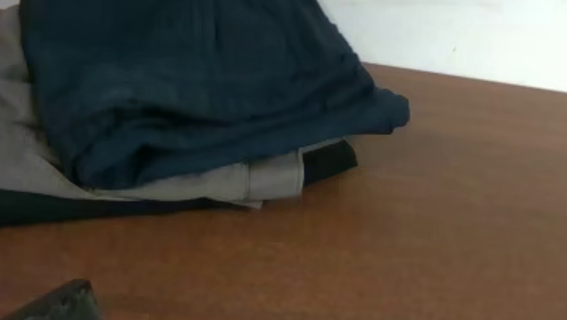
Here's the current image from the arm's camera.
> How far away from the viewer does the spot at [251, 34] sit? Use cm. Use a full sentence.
The spot at [251, 34] lies at roughly 47.1 centimeters from the camera.
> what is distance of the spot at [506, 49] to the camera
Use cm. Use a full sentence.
The distance from the camera to the spot at [506, 49] is 58.9 centimeters.
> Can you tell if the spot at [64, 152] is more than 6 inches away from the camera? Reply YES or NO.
YES
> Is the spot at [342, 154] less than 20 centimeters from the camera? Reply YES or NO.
NO
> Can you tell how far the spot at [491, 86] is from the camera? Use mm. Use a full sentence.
The spot at [491, 86] is at a depth of 599 millimeters.
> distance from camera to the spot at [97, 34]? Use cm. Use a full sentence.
The depth of the spot at [97, 34] is 42.6 centimeters.
